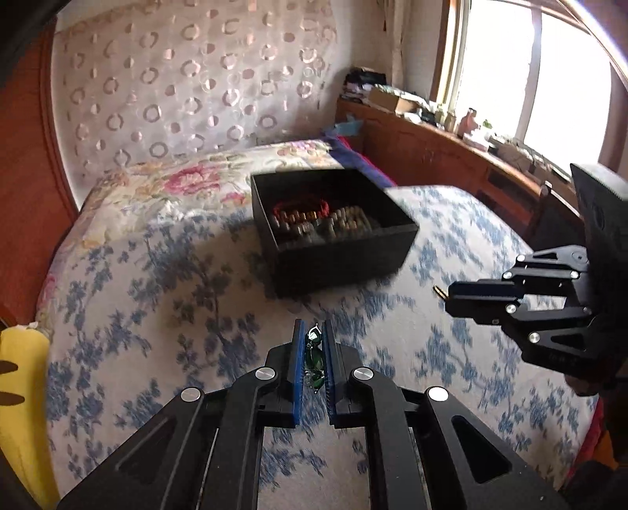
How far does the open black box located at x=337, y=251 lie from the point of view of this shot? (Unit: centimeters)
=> 18.0 cm.
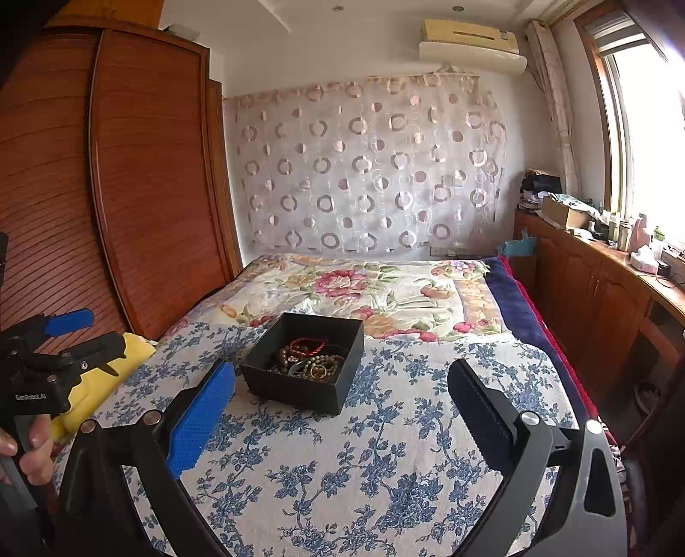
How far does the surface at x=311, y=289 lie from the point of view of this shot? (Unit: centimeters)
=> 126.9 cm.
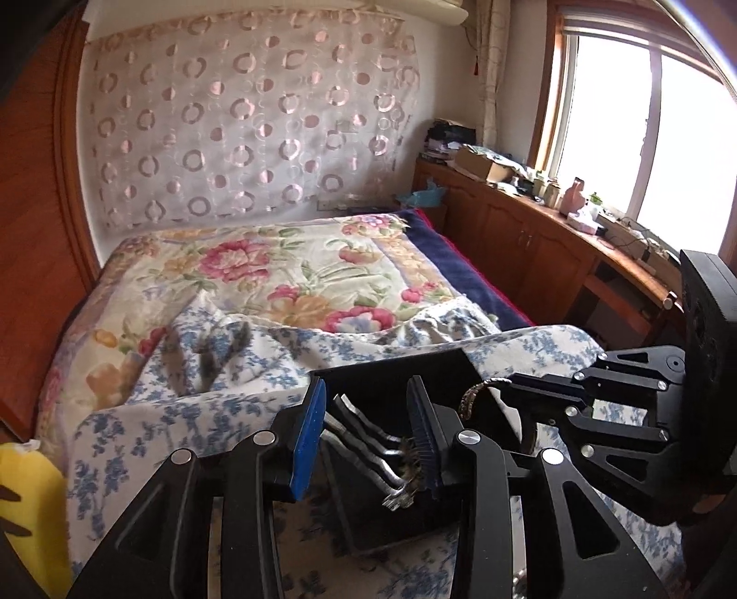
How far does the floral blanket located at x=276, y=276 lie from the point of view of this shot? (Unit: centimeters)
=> 88.6 cm.
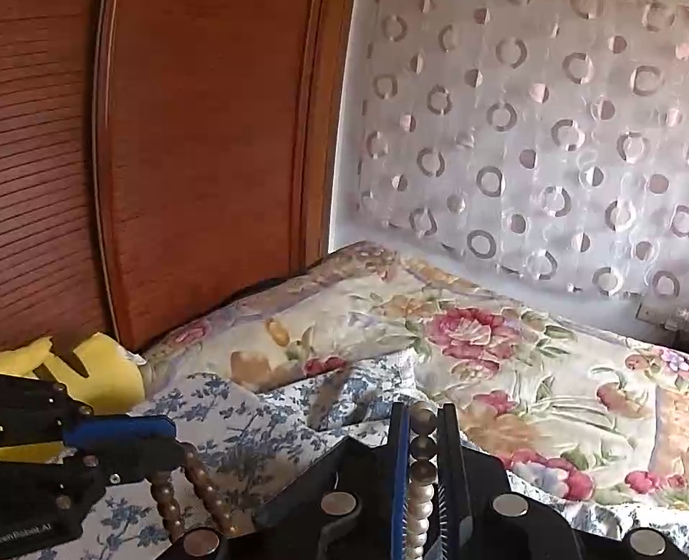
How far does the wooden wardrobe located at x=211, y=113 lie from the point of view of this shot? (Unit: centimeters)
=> 108.3 cm.
